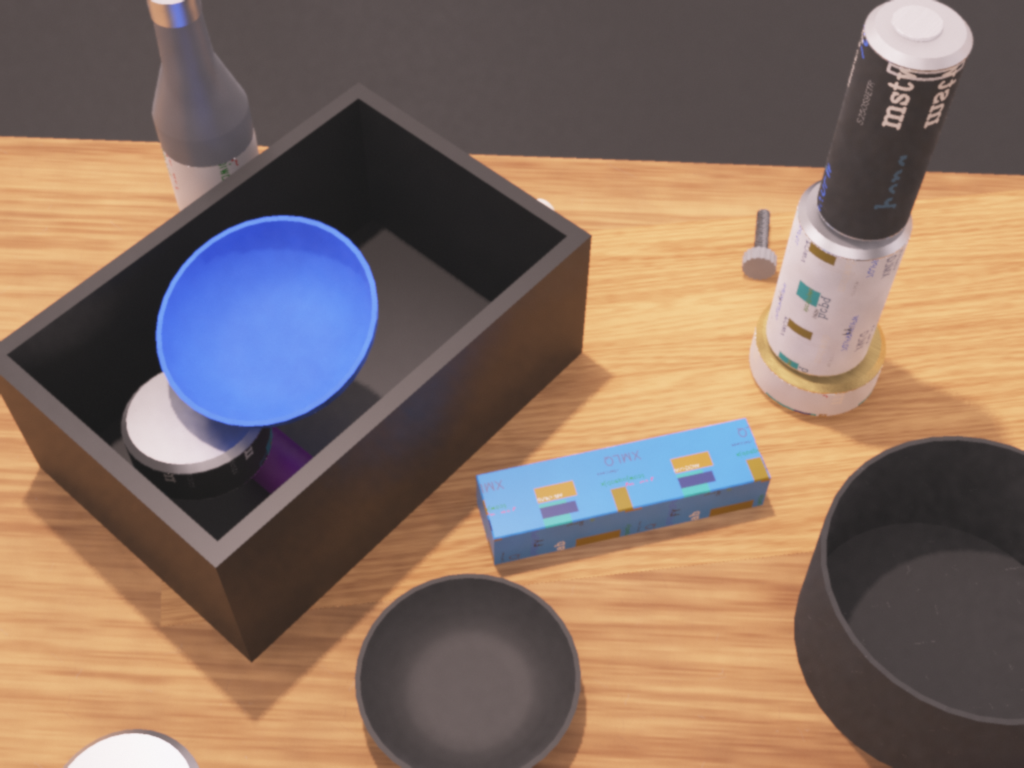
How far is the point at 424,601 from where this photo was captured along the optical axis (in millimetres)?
784

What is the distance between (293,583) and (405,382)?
13.2cm

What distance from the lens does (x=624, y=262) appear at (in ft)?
3.14

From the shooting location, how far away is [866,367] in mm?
863

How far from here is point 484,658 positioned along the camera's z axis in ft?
2.56

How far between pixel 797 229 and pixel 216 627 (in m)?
0.41

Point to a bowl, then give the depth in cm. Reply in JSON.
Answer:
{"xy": [268, 322], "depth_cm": 81.9}

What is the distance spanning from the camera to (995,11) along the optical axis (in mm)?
2177

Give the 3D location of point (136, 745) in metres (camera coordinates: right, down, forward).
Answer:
(-0.179, 0.172, 0.641)

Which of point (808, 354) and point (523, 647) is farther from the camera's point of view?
point (808, 354)

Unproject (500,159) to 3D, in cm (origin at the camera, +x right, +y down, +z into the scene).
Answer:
(-0.9, -16.9, 101.5)

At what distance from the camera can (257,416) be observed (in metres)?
0.78

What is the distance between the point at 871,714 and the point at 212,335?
437 mm

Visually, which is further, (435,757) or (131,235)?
(131,235)

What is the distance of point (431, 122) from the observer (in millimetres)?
2024

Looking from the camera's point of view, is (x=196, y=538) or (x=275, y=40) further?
(x=275, y=40)

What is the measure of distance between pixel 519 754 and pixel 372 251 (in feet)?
1.26

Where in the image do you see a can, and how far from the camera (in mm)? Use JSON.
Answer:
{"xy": [890, 122], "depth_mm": 685}

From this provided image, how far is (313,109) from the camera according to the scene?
203.9 cm
